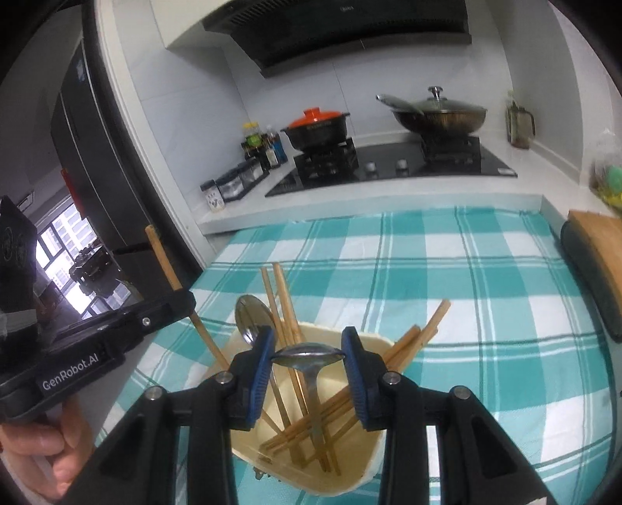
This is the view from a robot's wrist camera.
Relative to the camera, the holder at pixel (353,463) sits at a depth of 18.0cm.
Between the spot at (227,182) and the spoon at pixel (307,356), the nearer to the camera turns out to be the spoon at pixel (307,356).
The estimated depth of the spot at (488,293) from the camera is 28.3cm.
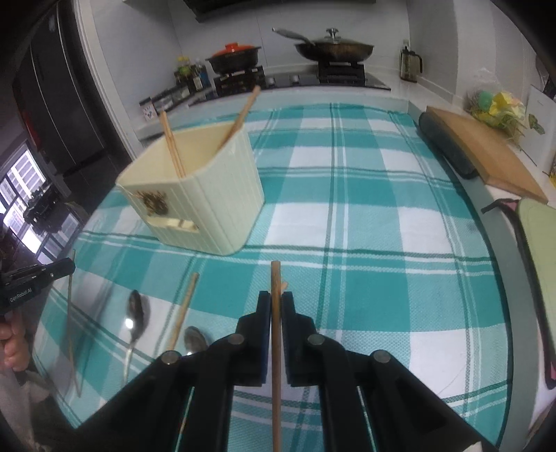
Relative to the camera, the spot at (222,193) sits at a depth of 21.0cm.
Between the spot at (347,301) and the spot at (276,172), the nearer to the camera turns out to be the spot at (347,301).
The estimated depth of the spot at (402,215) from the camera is 25.5cm.
